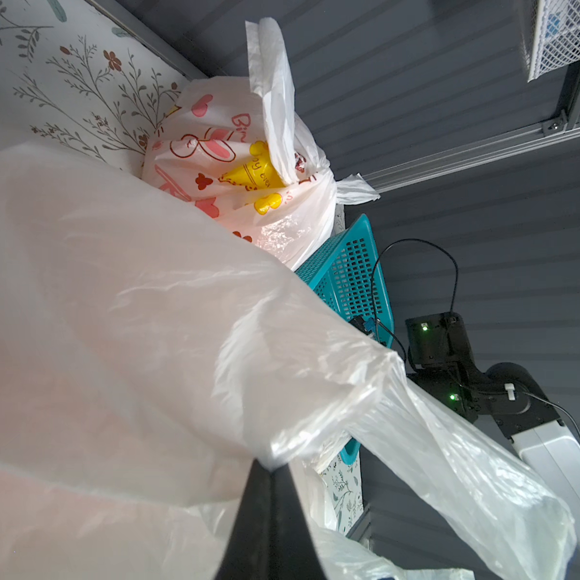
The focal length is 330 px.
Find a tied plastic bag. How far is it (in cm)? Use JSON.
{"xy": [237, 158], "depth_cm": 32.4}
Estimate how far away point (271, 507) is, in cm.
7.4
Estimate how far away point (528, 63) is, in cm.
31.7
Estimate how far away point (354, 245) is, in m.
0.66
